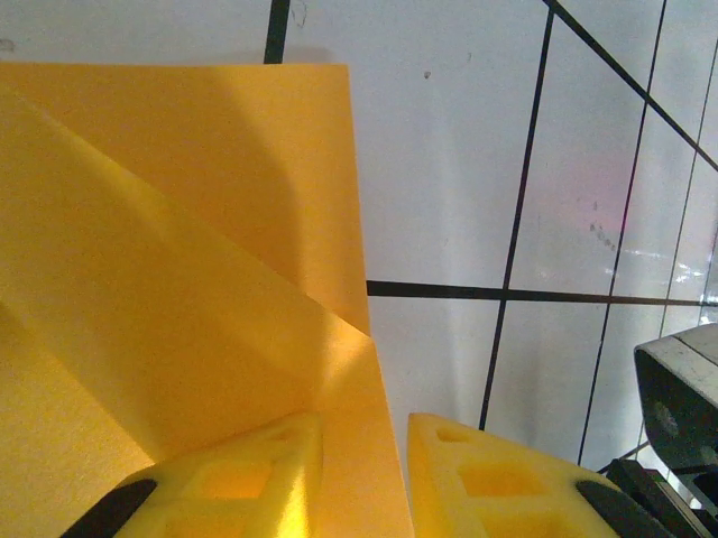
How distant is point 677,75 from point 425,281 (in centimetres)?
21.7

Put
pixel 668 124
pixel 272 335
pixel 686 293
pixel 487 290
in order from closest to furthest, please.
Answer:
pixel 272 335 < pixel 487 290 < pixel 668 124 < pixel 686 293

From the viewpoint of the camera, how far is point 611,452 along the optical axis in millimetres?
261

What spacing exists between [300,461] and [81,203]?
51 mm

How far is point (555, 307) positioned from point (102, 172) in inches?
6.75

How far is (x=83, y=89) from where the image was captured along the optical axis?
67mm

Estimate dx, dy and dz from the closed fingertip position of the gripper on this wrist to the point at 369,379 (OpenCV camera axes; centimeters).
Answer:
(0.1, -1.1, 0.2)

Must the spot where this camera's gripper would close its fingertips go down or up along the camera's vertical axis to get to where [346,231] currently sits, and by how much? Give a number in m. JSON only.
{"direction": "up", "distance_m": 0.043}

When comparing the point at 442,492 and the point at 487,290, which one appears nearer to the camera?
the point at 442,492

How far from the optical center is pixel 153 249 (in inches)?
2.80

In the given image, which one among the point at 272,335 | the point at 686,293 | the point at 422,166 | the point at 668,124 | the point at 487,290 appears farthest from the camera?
the point at 686,293

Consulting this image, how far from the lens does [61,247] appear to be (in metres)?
0.065

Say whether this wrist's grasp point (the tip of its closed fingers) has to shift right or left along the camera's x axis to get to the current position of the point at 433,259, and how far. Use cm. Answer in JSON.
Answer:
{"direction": "right", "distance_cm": 2.1}

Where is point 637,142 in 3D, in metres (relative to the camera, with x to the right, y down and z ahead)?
(0.137, -0.063, 0.215)

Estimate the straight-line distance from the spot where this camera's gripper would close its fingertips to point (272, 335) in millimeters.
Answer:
30

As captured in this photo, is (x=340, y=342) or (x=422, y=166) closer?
(x=340, y=342)

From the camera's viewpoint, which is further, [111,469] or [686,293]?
[686,293]

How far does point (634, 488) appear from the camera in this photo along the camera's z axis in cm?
15.1

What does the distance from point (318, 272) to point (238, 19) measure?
0.052m

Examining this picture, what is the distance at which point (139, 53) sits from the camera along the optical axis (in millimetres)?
72

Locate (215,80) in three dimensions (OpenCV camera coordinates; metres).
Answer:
(-0.025, -0.034, 0.079)

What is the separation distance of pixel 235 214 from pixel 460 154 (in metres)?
0.073

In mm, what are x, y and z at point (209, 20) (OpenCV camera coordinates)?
(-26, -45, 78)

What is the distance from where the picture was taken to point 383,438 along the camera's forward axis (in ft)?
0.331

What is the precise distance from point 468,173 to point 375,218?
0.039m

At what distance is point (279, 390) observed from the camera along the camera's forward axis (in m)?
0.085

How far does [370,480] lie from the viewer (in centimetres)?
10.0
